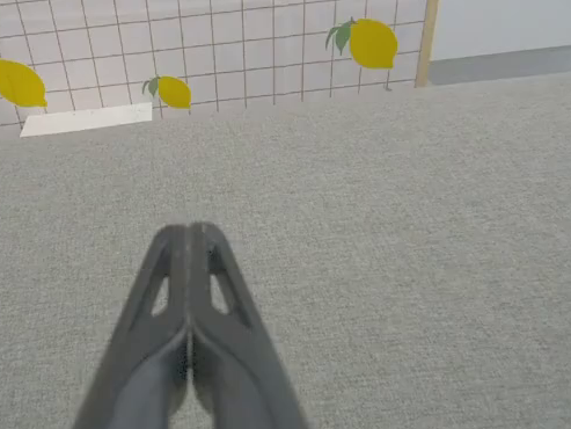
Query: Please estimate how far pixel (229, 117) lies from pixel (305, 53). In centimetres, please.
Result: It's about 56.2 centimeters.
Query: Pixel (229, 117) or pixel (305, 53), which one's closer?
Result: I'd say pixel (229, 117).
Query: In this picture, how far from the camera is pixel (465, 257)? In centimetres, please.
Result: I'd say 30.4 centimeters.
